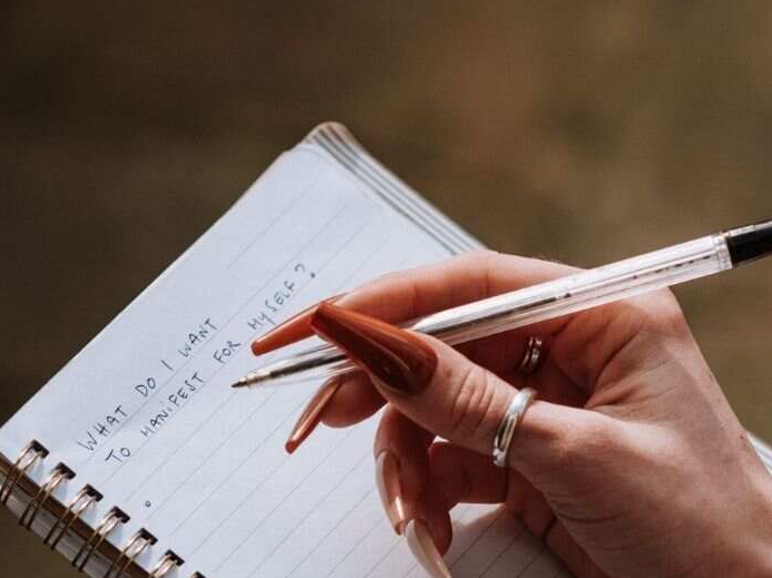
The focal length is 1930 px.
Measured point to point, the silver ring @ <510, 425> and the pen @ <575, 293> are four centimetres apart.
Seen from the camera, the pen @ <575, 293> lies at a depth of forty-five centimetres.
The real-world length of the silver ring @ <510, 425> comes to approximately two centimetres.
